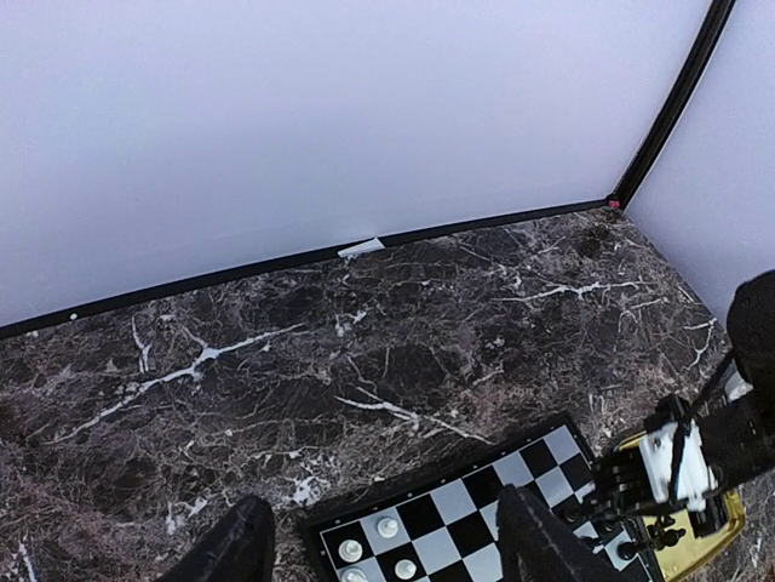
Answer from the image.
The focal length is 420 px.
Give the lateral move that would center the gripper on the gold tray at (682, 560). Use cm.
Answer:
32.1 cm right
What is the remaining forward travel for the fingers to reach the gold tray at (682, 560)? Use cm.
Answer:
9.2 cm
